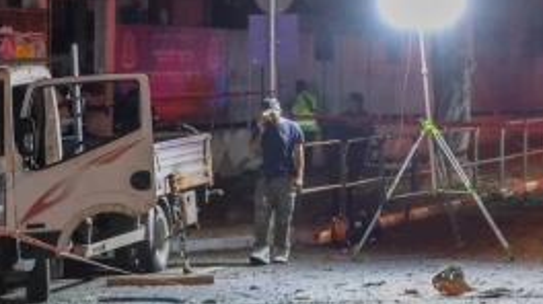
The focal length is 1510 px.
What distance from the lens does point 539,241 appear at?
17114 mm

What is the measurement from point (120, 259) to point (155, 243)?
0.43 m

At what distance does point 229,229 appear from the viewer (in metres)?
18.6

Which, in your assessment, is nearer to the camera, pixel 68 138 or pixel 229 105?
pixel 68 138

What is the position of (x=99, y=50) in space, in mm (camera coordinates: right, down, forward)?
(-2688, -1597, 23889)

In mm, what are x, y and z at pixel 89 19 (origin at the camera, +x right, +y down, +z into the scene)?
(-3150, -2302, 26427)

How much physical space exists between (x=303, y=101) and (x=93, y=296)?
31.9ft

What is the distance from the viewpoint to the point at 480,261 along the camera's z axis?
1535 centimetres

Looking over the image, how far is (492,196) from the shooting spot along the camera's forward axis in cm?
2264

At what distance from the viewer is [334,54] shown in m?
30.2

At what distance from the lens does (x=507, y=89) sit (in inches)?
1509

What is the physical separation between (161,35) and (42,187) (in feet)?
41.8

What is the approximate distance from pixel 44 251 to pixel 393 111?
19.1 metres

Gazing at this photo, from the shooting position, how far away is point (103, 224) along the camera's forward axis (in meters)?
14.2

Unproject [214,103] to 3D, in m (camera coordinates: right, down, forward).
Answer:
(-1.00, -0.86, 26.88)

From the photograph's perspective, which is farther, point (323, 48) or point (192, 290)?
point (323, 48)

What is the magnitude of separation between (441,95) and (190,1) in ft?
19.7

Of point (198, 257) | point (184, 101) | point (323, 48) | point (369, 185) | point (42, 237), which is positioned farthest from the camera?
point (323, 48)

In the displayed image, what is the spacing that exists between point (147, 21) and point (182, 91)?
262 cm

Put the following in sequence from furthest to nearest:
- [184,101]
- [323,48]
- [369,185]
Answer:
[323,48], [184,101], [369,185]

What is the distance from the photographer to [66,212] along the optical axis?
1335 cm

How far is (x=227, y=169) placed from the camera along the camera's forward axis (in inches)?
1035

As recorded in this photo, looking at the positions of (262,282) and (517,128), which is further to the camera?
(517,128)
